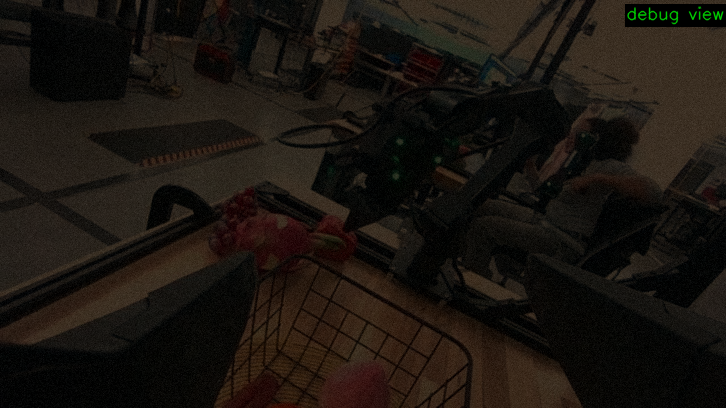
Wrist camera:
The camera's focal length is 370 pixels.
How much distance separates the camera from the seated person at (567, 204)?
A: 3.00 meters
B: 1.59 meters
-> B
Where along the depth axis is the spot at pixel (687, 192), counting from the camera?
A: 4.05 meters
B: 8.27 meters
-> A
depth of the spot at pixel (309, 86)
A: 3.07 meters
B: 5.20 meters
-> B
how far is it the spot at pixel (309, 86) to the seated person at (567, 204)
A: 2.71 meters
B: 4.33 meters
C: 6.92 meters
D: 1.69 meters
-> B
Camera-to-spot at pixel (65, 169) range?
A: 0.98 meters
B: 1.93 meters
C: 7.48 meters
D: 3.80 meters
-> B
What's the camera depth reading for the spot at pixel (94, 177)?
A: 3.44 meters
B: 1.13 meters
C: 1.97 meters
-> C
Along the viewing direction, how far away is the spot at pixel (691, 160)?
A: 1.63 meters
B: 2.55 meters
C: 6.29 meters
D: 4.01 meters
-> D
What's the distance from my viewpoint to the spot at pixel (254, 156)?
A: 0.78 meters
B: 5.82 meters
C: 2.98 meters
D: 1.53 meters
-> C
